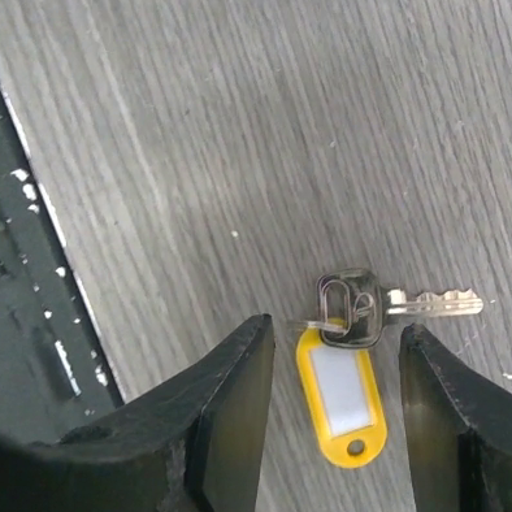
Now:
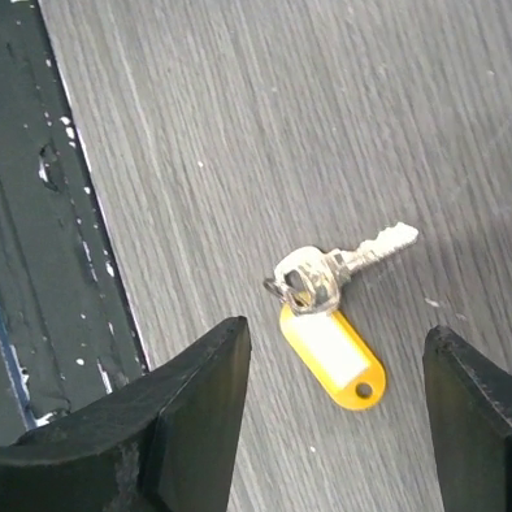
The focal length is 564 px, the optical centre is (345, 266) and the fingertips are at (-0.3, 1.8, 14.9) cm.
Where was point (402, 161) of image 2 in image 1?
[479, 229]
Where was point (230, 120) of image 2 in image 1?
[275, 179]
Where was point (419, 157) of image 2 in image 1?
[497, 225]
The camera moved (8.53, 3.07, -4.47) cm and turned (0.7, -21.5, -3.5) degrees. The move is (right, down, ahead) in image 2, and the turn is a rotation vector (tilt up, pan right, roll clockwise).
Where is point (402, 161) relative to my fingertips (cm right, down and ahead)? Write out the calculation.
Same point in image 1: (479, 229)
Lens distortion: small
Corrected for the turn = (479, 229) rotated by (-0.7, 21.5, 3.5) degrees = (740, 247)
Parallax in x = 740 − 402 = 338 px
Pixels from centre = 740 − 345 = 395 px
Depth = (focal length × move right − pixels from centre × move ahead) ÷ parallax = (564 × 8.53 − 395 × (-4.47)) ÷ 338 = (4810.92 − (-1765.65)) ÷ 338 = 6576.57 ÷ 338 = 19.5 cm
Right of the camera = (x − centre x) × depth ÷ focal length = (402 − 345) × 19.5 ÷ 564 = 2.0 cm
Down from the camera = (y − centre y) × depth ÷ focal length = (161 − 266) × 19.5 ÷ 564 = -3.6 cm
From the fingertips = (right, down, depth) − fingertips = (2.0, -3.6, 19.5) − (-0.3, 1.8, 14.9) = (2.3, -5.4, 4.6) cm
Between the fingers? no
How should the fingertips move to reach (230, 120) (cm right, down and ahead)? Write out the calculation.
Same point in image 1: (275, 179)
Lens distortion: small
Corrected for the turn = (275, 179) rotated by (-0.7, 21.5, 3.5) degrees = (495, 186)
Parallax in x = 495 − 230 = 265 px
Pixels from centre = 495 − 345 = 150 px
Depth = (focal length × move right − pixels from centre × move ahead) ÷ parallax = (564 × 8.53 − 150 × (-4.47)) ÷ 265 = (4810.92 − (-670.5)) ÷ 265 = 5481.42 ÷ 265 = 20.7 cm
Right of the camera = (x − centre x) × depth ÷ focal length = (230 − 345) × 20.7 ÷ 564 = -4.2 cm
Down from the camera = (y − centre y) × depth ÷ focal length = (120 − 266) × 20.7 ÷ 564 = -5.4 cm
From the fingertips = (right, down, depth) − fingertips = (-4.2, -5.4, 20.7) − (-0.3, 1.8, 14.9) = (-3.9, -7.2, 5.8) cm
Between the fingers? no
